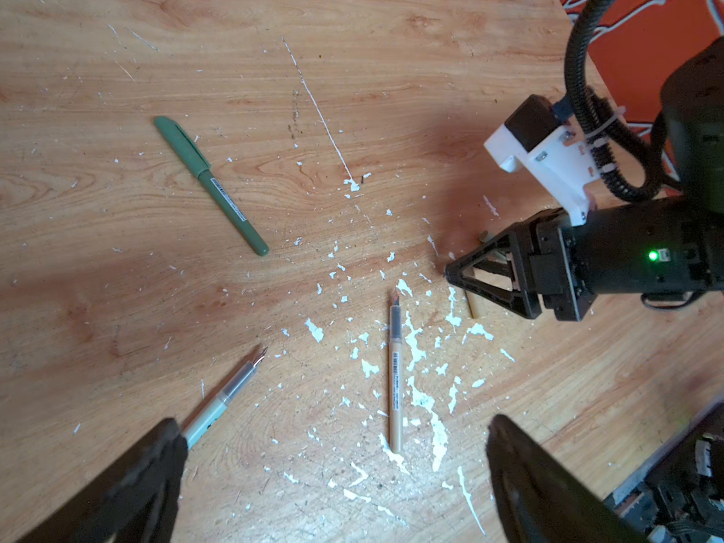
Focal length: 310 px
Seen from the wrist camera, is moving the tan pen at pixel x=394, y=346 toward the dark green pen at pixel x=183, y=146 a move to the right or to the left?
left
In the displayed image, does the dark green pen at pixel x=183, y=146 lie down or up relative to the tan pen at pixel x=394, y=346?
up
